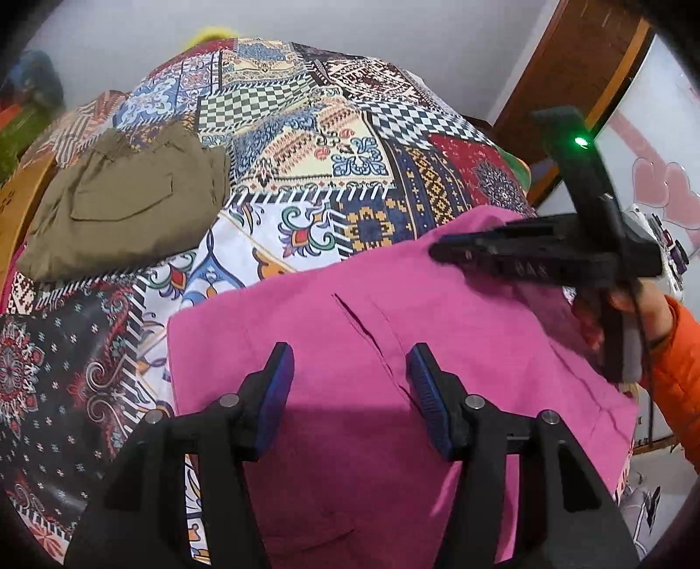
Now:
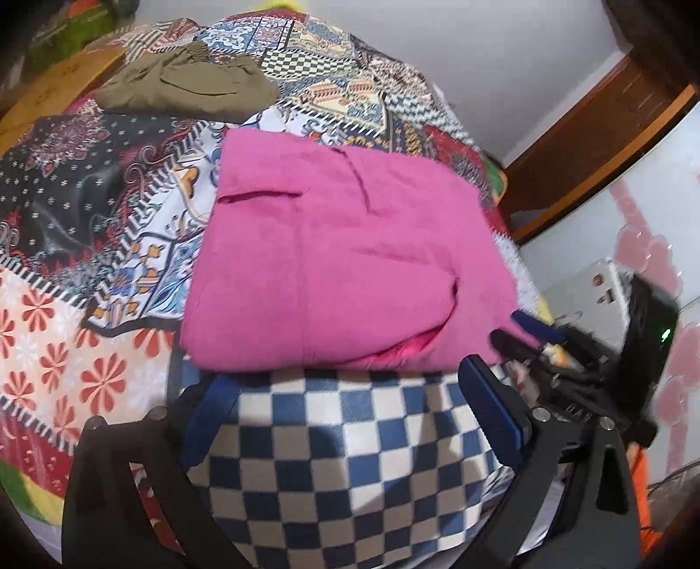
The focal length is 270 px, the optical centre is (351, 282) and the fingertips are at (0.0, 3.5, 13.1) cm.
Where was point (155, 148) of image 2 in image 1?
[100, 362]
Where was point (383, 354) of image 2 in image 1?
out of view
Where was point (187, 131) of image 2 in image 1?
[126, 311]
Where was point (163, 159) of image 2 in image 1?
[118, 369]
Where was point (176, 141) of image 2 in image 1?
[119, 335]
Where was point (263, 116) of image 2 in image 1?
[215, 238]
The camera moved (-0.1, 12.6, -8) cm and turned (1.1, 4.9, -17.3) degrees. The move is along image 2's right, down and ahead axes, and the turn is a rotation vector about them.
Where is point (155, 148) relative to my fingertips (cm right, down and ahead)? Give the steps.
Match in image 1: (100, 362)
Lens distortion: too large to triangulate
Depth by eye ≈ 17.7 cm
Right of the camera ≈ -18.2 cm
Down from the camera ≈ -12.5 cm
From the fingertips = (right, down, depth) - fingertips = (-18.2, -12.5, 17.7) - (0.0, 3.5, 13.1) = (-18.2, -16.0, 4.6) cm
Is that point where the fingertips would close? no
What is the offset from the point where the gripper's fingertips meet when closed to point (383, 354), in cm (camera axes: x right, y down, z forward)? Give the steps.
Match in image 1: out of view, so can't triangulate
Depth by eye ≈ 11.8 cm
Right of the camera ≈ 1.5 cm
Down from the camera ≈ 3.3 cm
From the fingertips = (right, down, depth) - fingertips = (1.5, 3.3, 11.8) - (0.0, 3.5, 13.1) = (1.5, -0.2, -1.3) cm
Is that point where the fingertips would close? yes
